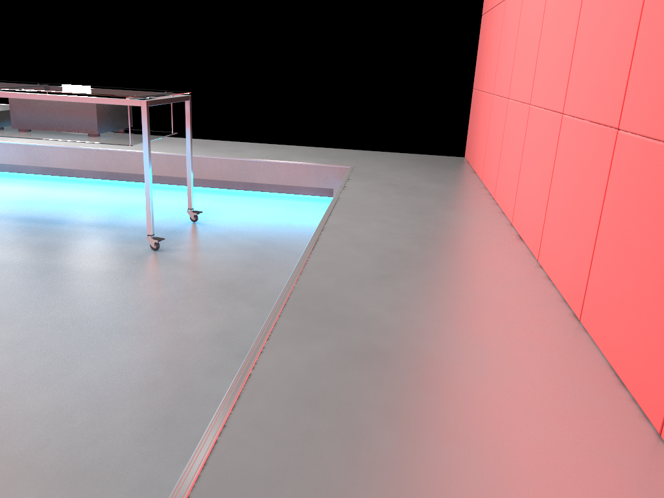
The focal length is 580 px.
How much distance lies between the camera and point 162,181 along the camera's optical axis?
406 centimetres

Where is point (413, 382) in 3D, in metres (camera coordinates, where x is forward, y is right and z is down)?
(1.18, 0.17, 0.27)

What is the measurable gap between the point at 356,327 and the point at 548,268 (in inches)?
30.7

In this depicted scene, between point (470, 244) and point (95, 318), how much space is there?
1.36m

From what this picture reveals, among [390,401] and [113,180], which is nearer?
[390,401]

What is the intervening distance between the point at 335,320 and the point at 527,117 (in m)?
1.38

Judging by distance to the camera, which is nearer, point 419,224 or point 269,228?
point 419,224

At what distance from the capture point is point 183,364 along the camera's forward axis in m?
1.69

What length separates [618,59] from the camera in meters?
1.40

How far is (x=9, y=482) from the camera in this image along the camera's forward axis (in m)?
1.20

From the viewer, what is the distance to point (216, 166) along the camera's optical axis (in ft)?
12.4

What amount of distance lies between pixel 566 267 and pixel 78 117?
7.28 ft

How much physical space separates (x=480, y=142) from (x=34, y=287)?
103 inches

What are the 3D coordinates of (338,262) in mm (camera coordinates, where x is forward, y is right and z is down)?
(1869, 20, 45)

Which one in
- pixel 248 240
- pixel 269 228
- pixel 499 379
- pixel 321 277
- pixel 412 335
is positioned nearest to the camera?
pixel 499 379

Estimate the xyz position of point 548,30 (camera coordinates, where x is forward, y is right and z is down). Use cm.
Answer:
(211, 80, -80)

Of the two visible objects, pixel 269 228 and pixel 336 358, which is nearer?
pixel 336 358

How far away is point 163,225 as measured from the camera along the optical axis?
3.06 meters

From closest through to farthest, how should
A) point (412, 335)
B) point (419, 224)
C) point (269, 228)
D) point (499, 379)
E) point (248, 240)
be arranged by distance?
point (499, 379), point (412, 335), point (419, 224), point (248, 240), point (269, 228)

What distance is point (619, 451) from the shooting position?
995 mm

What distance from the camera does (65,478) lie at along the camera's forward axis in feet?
3.98

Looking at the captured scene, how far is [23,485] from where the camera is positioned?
3.90 feet

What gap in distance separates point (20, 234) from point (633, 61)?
8.79ft
